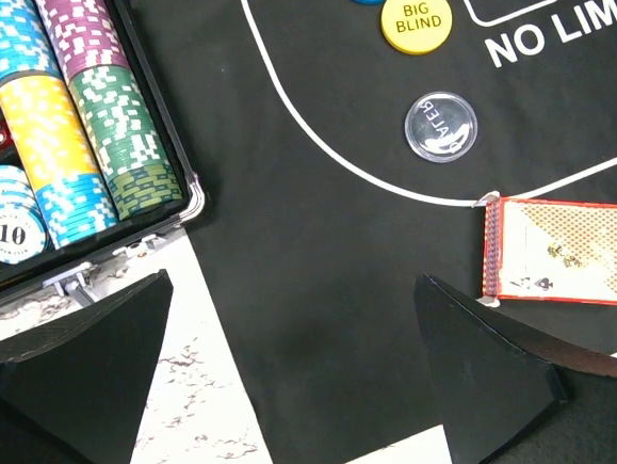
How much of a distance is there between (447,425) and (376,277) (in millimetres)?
172

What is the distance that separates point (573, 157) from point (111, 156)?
12.21 inches

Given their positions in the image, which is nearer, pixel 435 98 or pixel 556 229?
pixel 556 229

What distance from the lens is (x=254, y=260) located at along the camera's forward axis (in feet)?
0.946

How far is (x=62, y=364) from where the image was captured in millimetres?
85

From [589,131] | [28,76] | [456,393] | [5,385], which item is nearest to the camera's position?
[5,385]

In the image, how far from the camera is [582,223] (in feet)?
0.884

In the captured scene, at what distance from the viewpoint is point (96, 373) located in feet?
0.323

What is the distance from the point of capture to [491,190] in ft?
0.959

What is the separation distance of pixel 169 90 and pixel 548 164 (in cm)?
27.5

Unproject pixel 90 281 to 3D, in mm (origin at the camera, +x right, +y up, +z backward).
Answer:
(-150, -34, -286)

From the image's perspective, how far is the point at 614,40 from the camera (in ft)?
0.986

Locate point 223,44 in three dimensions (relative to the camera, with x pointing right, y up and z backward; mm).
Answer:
(-61, 135, -299)

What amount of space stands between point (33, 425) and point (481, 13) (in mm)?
347

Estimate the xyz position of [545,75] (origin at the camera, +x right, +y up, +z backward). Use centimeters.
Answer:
(17.1, 11.3, -29.8)

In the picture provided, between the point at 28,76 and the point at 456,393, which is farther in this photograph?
the point at 28,76

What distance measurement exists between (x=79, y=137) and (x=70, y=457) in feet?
0.735

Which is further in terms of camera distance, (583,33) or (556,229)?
(583,33)

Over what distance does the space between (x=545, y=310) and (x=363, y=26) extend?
0.239m

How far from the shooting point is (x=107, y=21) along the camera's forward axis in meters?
0.263

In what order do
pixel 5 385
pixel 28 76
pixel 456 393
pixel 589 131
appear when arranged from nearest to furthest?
1. pixel 5 385
2. pixel 456 393
3. pixel 28 76
4. pixel 589 131

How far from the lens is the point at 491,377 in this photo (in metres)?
0.089

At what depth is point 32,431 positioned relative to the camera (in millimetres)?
76
